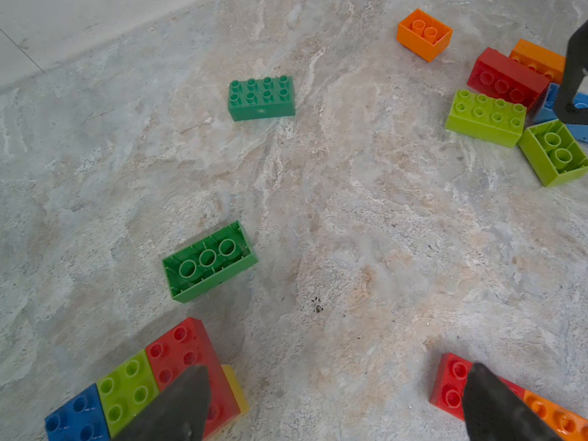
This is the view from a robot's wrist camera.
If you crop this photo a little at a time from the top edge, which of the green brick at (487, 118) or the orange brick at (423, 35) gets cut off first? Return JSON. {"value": "the orange brick"}
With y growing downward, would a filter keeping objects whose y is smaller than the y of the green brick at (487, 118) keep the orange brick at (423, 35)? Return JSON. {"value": "yes"}
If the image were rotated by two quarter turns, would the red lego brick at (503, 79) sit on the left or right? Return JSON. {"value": "left"}
